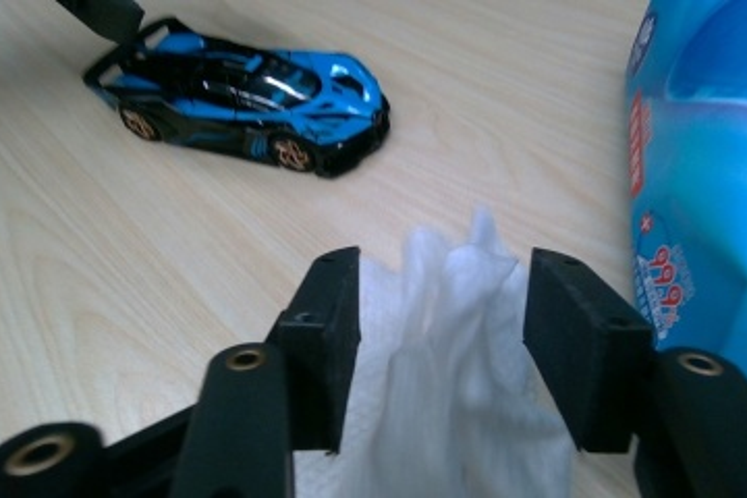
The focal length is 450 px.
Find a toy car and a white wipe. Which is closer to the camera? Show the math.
Toy car: pixel (283, 108), depth ≈ 21.0 cm
White wipe: pixel (453, 434), depth ≈ 12.1 cm
Comparison: 12.1 < 21.0
Closer: white wipe
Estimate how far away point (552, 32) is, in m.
0.283
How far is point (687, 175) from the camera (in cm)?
13.0
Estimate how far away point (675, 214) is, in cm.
13.4
